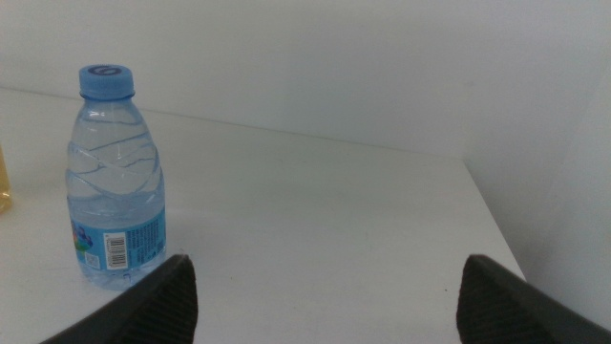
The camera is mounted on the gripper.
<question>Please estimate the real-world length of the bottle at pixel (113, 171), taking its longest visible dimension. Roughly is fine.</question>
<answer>0.17 m.</answer>
